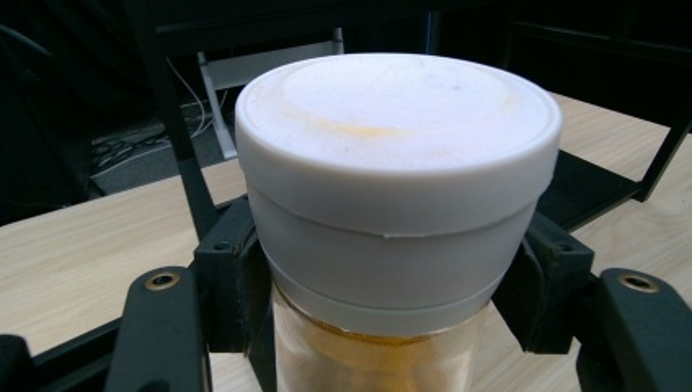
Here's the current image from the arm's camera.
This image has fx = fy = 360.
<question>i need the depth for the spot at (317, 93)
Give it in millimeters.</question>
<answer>Its depth is about 66 mm.</answer>
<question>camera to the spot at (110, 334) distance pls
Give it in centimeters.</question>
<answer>Maybe 6.5 cm.</answer>
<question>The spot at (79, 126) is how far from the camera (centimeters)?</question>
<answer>I'd say 166.2 cm.</answer>
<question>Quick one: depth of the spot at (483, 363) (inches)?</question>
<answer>Close to 9.1 in.</answer>
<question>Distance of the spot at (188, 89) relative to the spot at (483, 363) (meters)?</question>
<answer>Best guess: 1.963 m.</answer>
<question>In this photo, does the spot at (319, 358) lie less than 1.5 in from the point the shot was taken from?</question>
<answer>No.</answer>
